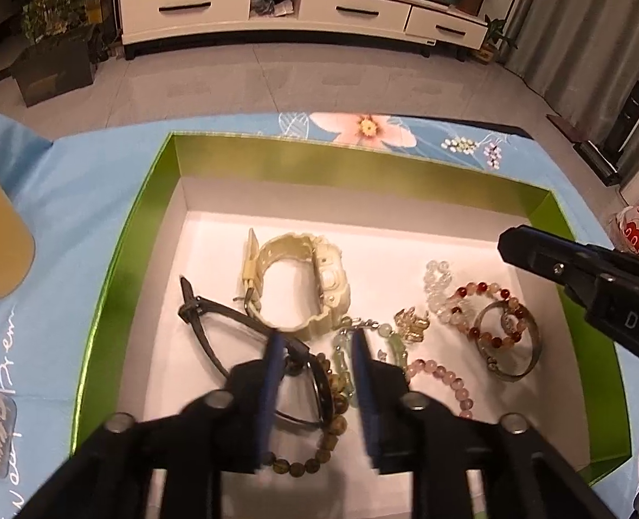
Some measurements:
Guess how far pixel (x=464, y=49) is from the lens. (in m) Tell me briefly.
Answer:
From the lens, pixel (x=464, y=49) is about 1.705 meters away.
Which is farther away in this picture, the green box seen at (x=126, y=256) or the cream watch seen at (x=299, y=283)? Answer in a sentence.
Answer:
In terms of distance to the camera, between the green box seen at (x=126, y=256) and the cream watch seen at (x=299, y=283) the larger belongs to the cream watch.
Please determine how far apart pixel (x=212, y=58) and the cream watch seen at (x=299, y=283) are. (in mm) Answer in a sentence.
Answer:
The vector from pixel (x=212, y=58) to the cream watch seen at (x=299, y=283) has a length of 1467 millimeters.
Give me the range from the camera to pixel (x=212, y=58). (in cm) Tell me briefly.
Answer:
Pixel (x=212, y=58) lies at roughly 125.3 centimeters from the camera.
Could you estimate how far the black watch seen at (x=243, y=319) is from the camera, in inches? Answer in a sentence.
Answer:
The range from the camera to the black watch seen at (x=243, y=319) is 7.0 inches.
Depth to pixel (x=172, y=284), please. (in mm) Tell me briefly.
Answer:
Pixel (x=172, y=284) appears at a camera distance of 196 millimeters.
